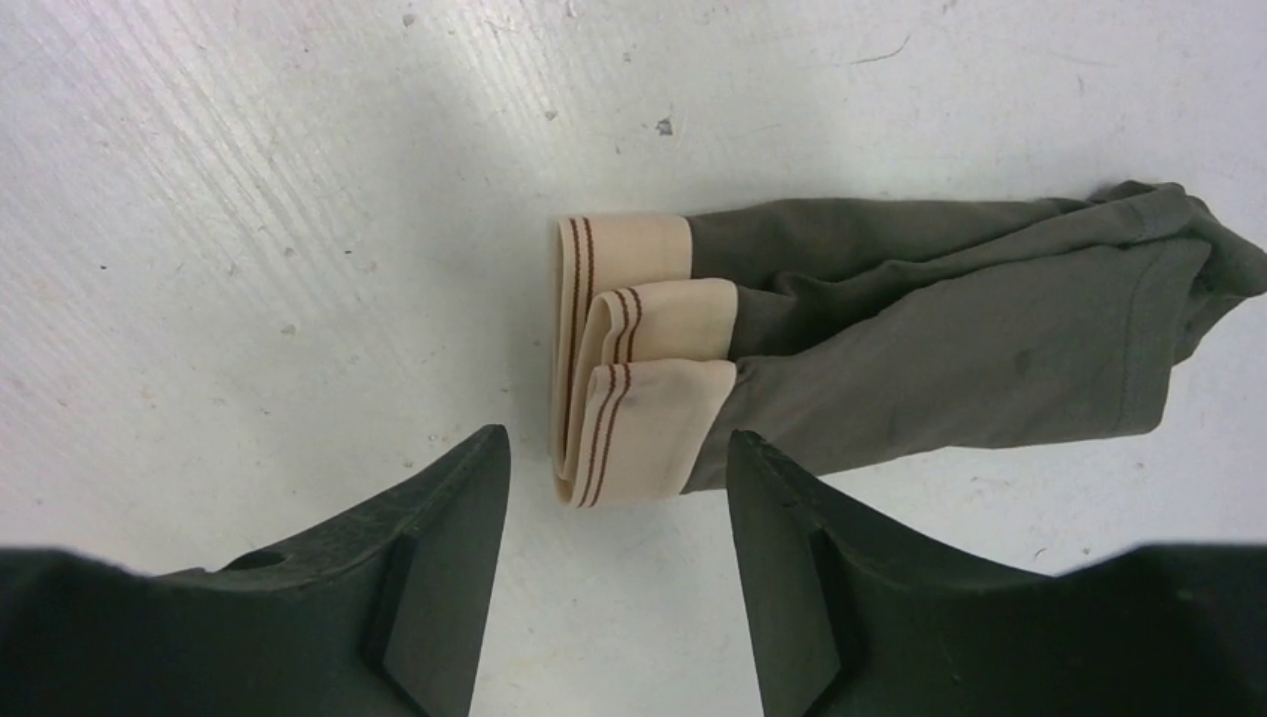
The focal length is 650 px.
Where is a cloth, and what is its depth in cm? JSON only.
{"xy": [877, 332], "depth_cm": 18.1}
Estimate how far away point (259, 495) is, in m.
0.185
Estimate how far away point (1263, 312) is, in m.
0.272
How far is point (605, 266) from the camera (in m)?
0.166
